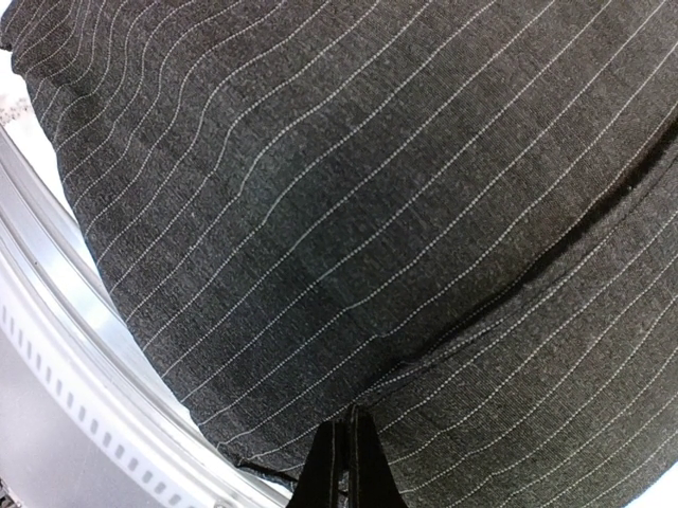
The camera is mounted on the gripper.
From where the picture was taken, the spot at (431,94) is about 8.9 centimetres away.
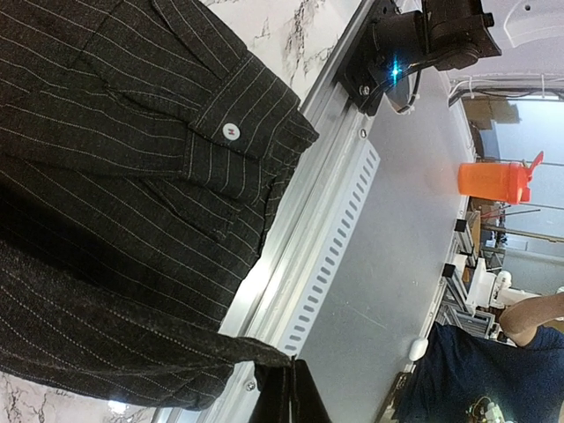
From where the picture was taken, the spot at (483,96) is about 47.7 centimetres away.
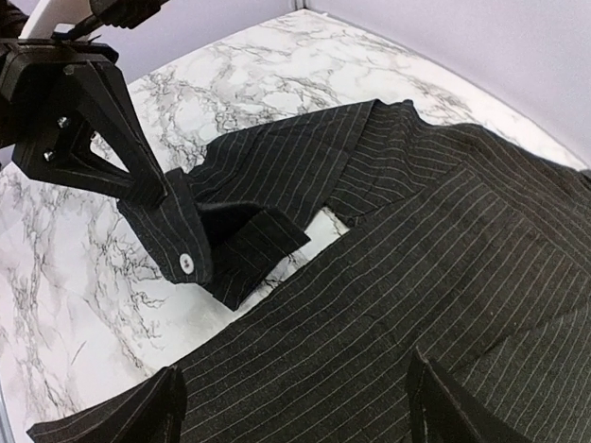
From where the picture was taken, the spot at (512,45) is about 33.2 centimetres away.
